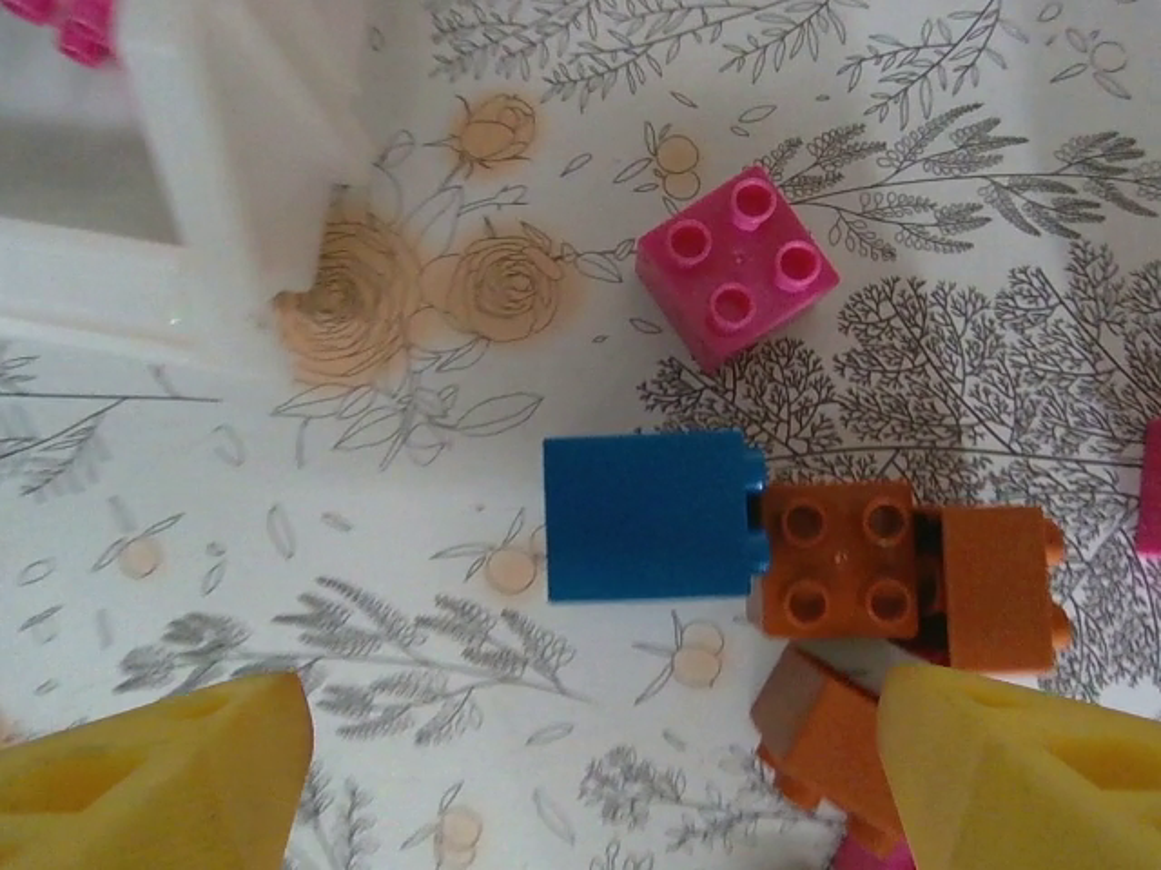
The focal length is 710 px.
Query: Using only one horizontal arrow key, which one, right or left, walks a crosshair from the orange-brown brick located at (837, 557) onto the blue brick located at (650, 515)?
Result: left
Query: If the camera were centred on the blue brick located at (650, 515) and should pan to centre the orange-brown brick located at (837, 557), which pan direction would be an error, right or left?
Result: left
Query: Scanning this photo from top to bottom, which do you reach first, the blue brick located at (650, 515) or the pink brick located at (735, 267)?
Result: the pink brick
